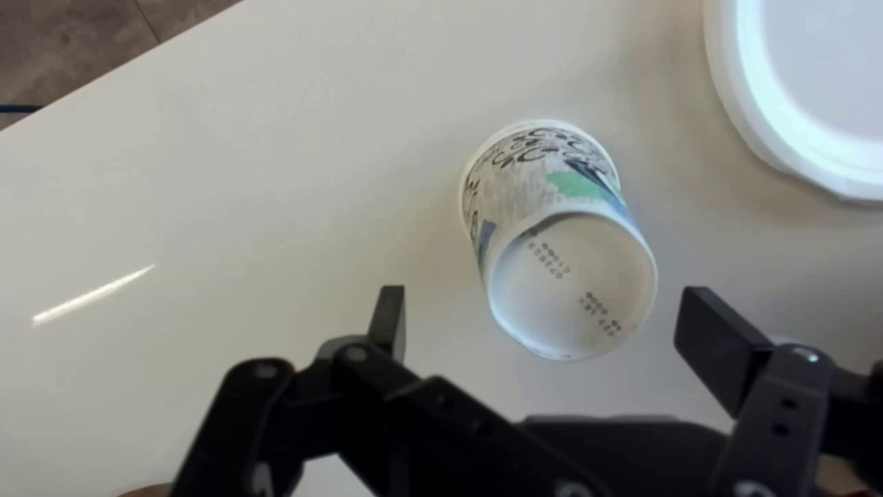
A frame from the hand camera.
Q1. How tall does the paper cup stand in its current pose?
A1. 13.3 cm

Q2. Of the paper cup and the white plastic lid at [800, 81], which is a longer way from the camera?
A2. the white plastic lid

